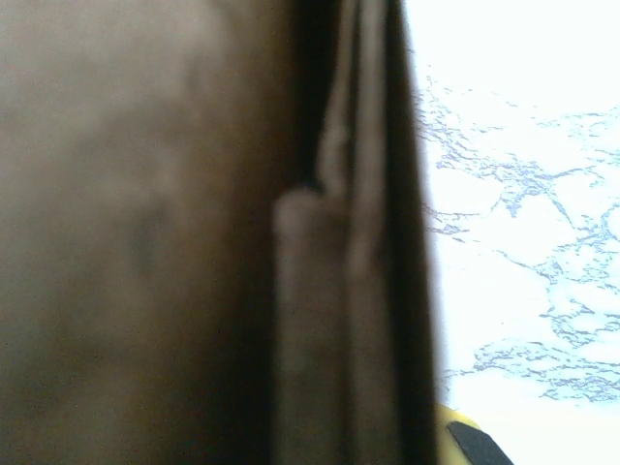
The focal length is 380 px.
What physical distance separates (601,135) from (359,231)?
13.5 cm

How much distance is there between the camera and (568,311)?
0.548ft

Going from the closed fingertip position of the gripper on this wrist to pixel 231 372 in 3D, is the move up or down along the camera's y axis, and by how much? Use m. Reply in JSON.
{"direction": "down", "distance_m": 0.019}

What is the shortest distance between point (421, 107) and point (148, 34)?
0.152 metres

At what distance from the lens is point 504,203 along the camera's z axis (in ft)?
0.598

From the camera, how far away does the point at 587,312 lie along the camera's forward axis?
0.167 m

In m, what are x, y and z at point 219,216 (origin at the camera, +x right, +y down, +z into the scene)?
(-0.042, -0.009, 0.177)

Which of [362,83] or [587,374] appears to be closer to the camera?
[587,374]

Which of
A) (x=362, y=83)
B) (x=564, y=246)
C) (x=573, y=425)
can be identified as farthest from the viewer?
(x=362, y=83)

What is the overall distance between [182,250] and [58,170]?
7.7cm

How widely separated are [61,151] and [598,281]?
0.854ft

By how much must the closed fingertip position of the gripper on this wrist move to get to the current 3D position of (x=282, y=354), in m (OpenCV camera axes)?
(-0.012, 0.013, 0.064)

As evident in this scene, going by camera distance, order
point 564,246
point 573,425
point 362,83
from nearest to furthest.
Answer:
1. point 573,425
2. point 564,246
3. point 362,83

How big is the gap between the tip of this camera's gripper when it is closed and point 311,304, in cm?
7.0

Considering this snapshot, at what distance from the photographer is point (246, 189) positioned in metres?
0.182

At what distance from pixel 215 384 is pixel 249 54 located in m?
0.166

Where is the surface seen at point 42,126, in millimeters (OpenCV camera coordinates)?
(-134, -55, 189)

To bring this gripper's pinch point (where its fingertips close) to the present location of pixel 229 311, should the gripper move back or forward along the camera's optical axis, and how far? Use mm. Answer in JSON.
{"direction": "forward", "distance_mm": 66}

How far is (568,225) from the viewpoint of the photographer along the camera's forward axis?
0.585 ft

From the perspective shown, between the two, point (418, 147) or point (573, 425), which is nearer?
point (573, 425)

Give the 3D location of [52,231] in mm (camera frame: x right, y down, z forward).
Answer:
(-118, -2, 174)

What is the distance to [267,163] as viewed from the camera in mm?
186

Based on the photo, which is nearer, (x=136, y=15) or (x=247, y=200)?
(x=247, y=200)

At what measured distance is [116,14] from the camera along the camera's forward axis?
0.210 metres

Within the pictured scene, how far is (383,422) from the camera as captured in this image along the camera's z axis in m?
0.071

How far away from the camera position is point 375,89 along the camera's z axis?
199mm

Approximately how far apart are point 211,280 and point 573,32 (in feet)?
0.772
